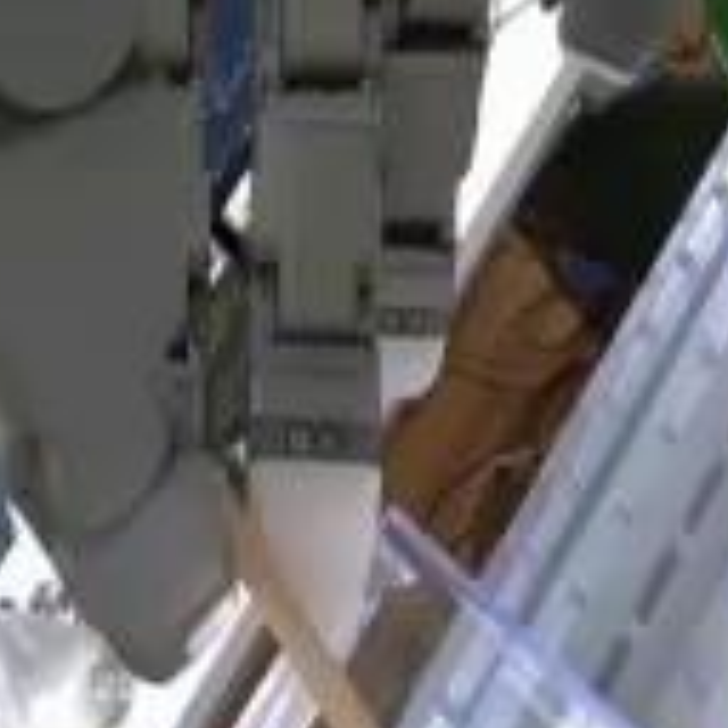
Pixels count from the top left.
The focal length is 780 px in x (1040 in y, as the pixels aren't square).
When the point at (x=480, y=196) and the point at (x=526, y=8) are compared by camera distance, the farther is the point at (x=526, y=8).
Of the two, the point at (x=634, y=679) and the point at (x=656, y=116), the farther is the point at (x=656, y=116).
From the viewpoint of this photo, the point at (x=54, y=696) is 582mm away.
The distance between the lens and the point at (x=725, y=14) is 1231mm.
Looking through the camera, the point at (x=213, y=673) is about 552mm away.
The estimated distance from the point at (x=480, y=196) to the point at (x=725, y=14) is 844mm.
Straight-line distance, the point at (x=634, y=679) to the point at (x=526, y=8): 569mm.
